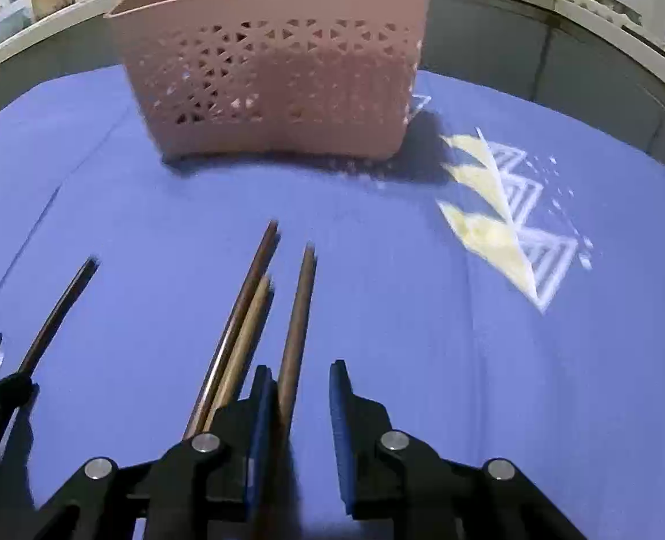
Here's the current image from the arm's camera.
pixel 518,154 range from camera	21.8 centimetres.
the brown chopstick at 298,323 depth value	13.7 centimetres.
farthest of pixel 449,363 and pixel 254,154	Pixel 254,154.
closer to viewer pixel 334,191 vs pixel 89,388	Pixel 89,388.
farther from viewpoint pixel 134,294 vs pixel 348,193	Pixel 348,193.
